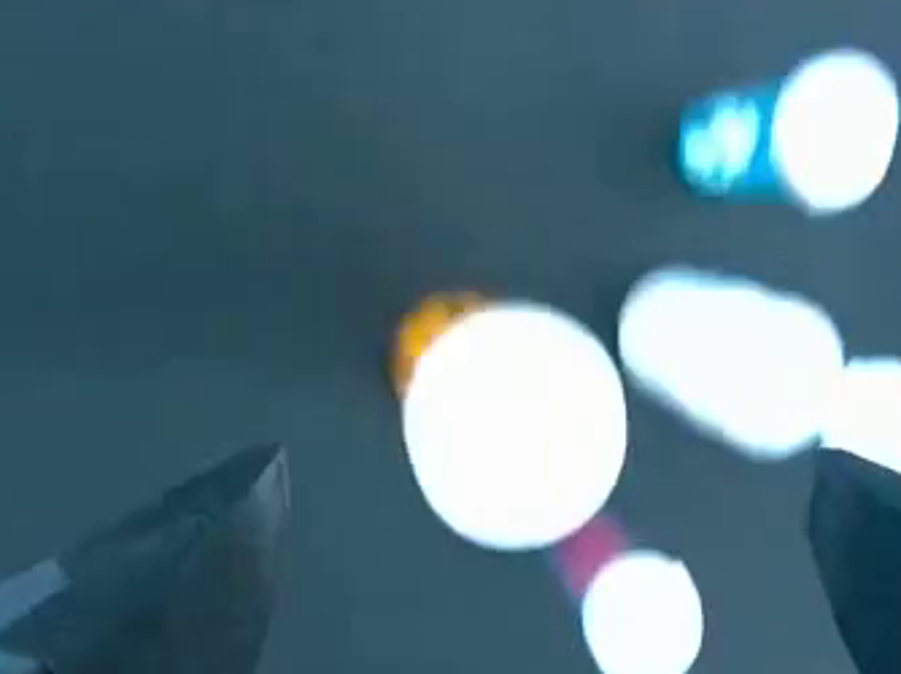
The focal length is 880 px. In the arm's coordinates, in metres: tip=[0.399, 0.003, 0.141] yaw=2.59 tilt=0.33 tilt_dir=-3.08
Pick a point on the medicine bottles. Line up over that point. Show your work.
Medicine bottles: pixel (519, 424)
Where the gripper would land: (426, 370)
Offset right in the picture ≈ 0.020 m
Offset up in the picture ≈ -0.013 m
Picture right, in the arm's axes = (cos(yaw), sin(yaw)) = (cos(2.59), sin(2.59)) = (-0.852, 0.524)
Picture up, in the arm's axes = (-sin(yaw), cos(yaw)) = (-0.524, -0.852)
Move = offset right · picture right + offset up · picture up = 0.020 · (-0.852, 0.524) + (-0.013) · (-0.524, -0.852) = (-0.010, 0.022) m
Goal = tip + move = (0.399, 0.003) + (-0.010, 0.022) = (0.389, 0.025) m
Length of the move = √((-0.010)² + 0.022²) = 0.024 m
Lined up already (within 0.02 m)? 0.024 ≥ 0.02, so no
